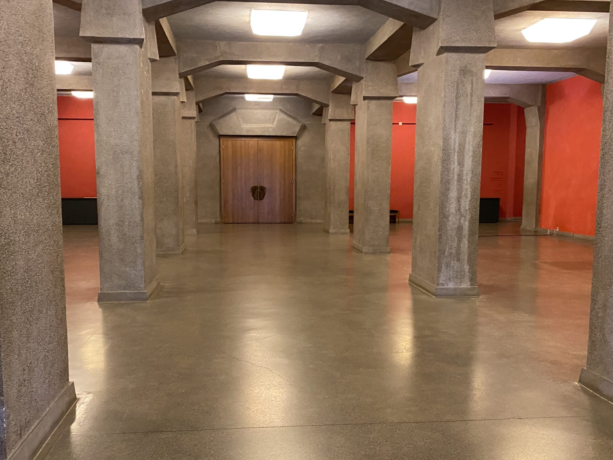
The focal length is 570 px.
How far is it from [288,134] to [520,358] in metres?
14.8

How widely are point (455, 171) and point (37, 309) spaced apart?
197 inches

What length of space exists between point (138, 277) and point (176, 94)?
15.9 feet

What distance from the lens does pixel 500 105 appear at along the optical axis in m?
20.0

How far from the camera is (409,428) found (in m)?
3.14

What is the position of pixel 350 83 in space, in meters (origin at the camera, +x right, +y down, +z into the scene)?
(0.99, -3.27, 13.00)

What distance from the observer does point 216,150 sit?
1845cm

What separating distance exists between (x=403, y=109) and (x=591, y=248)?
885cm

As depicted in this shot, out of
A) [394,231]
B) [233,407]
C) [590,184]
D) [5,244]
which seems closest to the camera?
[5,244]

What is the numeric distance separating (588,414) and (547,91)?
45.7ft

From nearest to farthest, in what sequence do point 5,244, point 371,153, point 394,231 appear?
1. point 5,244
2. point 371,153
3. point 394,231

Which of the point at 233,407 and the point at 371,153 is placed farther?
the point at 371,153

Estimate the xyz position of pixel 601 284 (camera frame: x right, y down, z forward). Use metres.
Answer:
(1.92, 0.36, 3.73)

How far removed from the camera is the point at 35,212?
287cm

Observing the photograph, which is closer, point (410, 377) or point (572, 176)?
point (410, 377)

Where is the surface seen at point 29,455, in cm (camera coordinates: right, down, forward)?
(-134, 109, 268)

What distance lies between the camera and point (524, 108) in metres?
16.9

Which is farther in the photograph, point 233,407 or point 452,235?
point 452,235

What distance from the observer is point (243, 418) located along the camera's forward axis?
3232 millimetres

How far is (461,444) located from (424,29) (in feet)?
18.5

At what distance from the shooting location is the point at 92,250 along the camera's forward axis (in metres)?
11.3

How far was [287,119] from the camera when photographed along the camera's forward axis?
60.1 ft

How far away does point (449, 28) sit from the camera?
6507 millimetres
